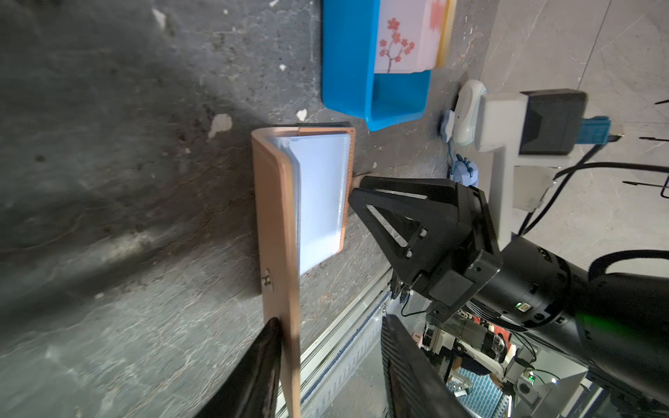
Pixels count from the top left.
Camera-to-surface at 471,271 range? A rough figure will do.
Approximately 5 inches.
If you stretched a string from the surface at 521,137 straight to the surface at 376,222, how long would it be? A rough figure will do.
Approximately 4 inches.
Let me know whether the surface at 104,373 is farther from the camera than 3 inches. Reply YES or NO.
YES.
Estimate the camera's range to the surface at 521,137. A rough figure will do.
Approximately 5 inches.
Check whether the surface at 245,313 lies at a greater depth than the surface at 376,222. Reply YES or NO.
NO.
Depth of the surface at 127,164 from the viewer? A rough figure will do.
Approximately 3 inches.
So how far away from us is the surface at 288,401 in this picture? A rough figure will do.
Approximately 4 inches.
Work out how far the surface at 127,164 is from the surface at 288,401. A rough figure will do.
Approximately 4 inches.
